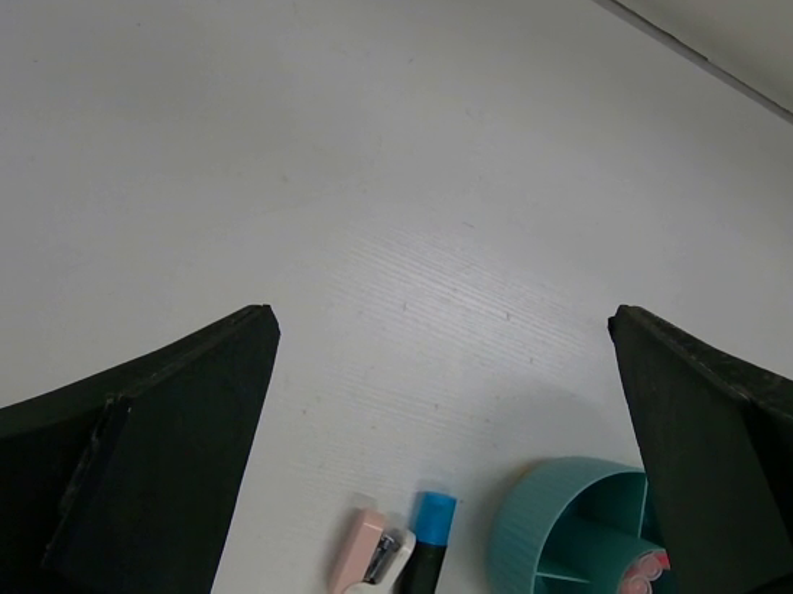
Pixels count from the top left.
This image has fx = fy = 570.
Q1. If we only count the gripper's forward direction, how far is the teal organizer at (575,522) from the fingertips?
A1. Approx. 2.4 cm.

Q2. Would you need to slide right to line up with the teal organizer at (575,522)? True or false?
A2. True.

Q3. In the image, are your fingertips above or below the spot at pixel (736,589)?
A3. Above.

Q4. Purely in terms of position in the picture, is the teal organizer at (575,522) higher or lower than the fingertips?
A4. Lower.

